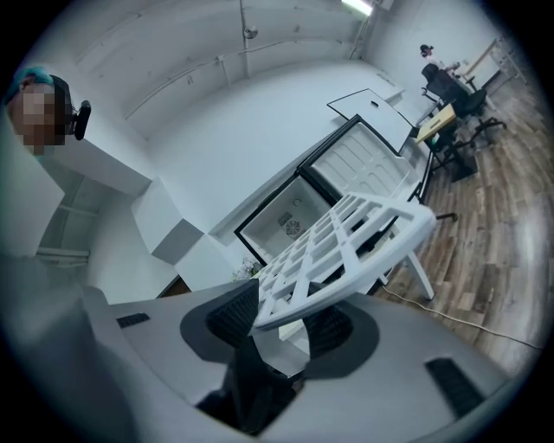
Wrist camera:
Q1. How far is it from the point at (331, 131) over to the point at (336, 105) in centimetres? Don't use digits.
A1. Thirty-eight centimetres.

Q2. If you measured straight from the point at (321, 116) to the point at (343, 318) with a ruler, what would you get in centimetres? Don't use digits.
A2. One hundred fifty-four centimetres.

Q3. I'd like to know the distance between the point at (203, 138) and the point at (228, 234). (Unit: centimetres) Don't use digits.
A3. Ninety-eight centimetres.

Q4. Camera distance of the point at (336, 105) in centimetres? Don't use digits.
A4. One hundred four centimetres.

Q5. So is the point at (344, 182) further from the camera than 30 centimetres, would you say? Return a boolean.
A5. True

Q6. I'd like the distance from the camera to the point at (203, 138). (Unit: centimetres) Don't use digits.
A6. One hundred seven centimetres.

